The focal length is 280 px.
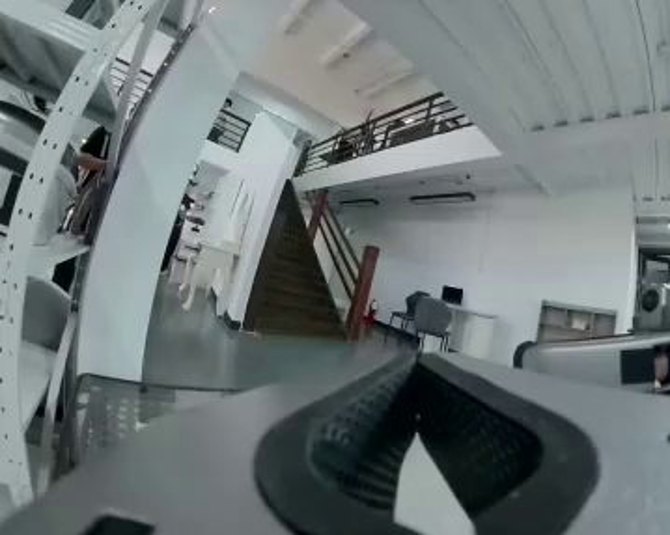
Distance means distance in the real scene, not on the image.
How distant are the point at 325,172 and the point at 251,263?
281.8 centimetres

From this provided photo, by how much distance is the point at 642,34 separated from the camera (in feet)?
1.977

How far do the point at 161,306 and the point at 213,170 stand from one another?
327.6cm

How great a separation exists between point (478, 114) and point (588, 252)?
2096mm

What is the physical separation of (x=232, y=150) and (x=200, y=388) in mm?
5408

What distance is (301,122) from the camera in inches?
238.38

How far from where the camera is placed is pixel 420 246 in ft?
14.004

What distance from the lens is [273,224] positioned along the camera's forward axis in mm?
2955

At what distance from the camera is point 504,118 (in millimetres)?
1784

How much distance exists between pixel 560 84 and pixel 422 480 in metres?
2.745

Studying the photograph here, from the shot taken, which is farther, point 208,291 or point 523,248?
point 208,291

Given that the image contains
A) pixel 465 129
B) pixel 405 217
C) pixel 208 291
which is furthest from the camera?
pixel 405 217

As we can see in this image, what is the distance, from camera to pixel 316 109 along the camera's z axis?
18.960 ft

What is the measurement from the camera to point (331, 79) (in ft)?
18.477

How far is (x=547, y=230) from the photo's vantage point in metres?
2.713

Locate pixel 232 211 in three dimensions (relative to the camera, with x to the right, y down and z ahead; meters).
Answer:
(-1.478, -0.756, 4.038)

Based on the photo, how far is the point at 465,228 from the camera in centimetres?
368.1

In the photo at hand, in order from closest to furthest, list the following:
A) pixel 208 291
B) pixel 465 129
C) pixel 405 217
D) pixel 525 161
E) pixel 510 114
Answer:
pixel 510 114 < pixel 525 161 < pixel 465 129 < pixel 208 291 < pixel 405 217

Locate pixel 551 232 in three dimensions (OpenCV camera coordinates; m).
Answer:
(2.541, -0.352, 2.677)

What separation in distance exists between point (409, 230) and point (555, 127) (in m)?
2.905

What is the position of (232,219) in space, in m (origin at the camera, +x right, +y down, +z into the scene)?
(-1.384, -0.613, 3.807)

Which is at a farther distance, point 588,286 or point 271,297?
point 271,297

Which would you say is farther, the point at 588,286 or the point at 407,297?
the point at 407,297
